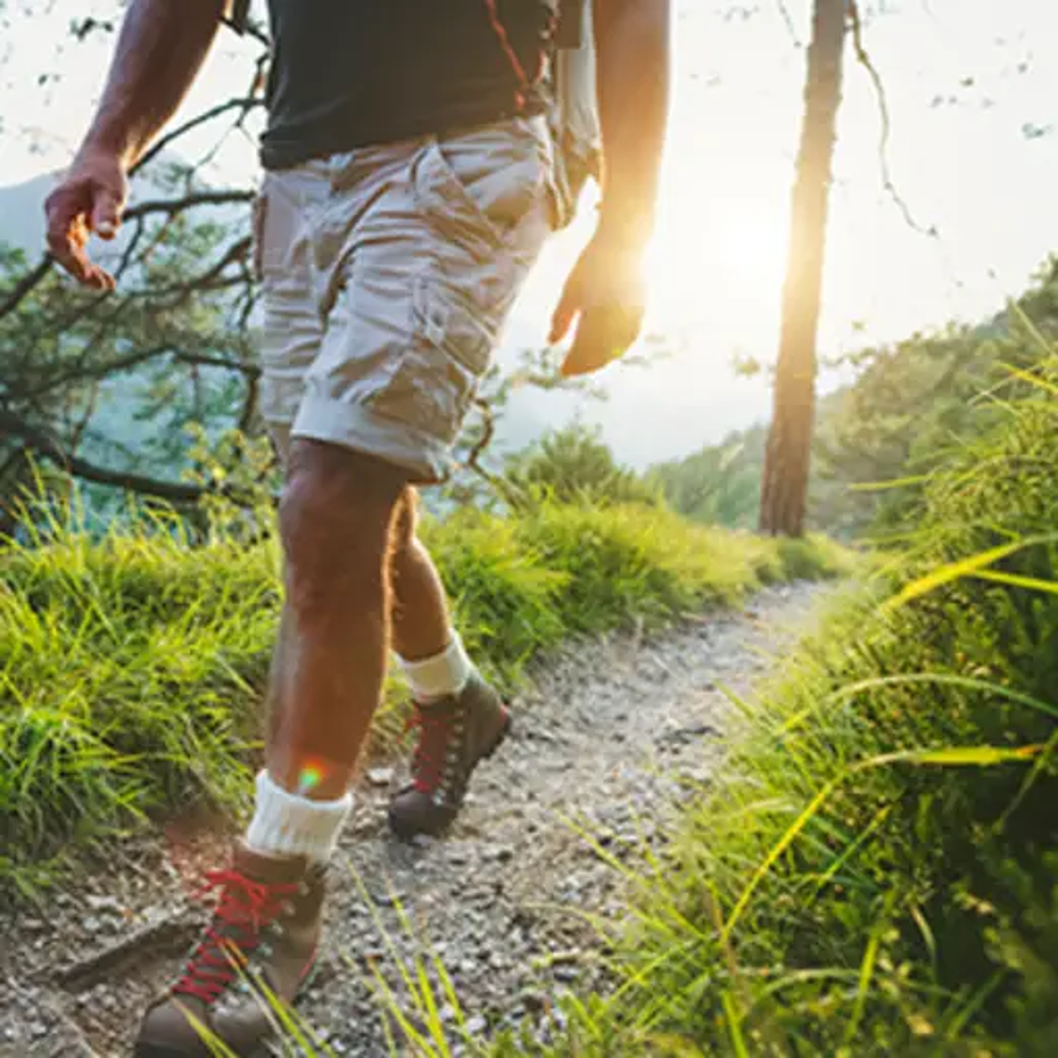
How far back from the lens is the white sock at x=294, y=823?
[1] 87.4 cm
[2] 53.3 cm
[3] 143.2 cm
3
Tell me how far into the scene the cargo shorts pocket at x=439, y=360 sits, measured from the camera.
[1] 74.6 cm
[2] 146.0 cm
2
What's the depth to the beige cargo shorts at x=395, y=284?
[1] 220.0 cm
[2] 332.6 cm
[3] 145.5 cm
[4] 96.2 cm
3
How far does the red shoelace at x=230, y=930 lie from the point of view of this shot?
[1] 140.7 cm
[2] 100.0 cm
1
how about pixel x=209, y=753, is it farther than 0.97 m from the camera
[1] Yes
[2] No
1
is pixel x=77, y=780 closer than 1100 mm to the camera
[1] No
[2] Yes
1
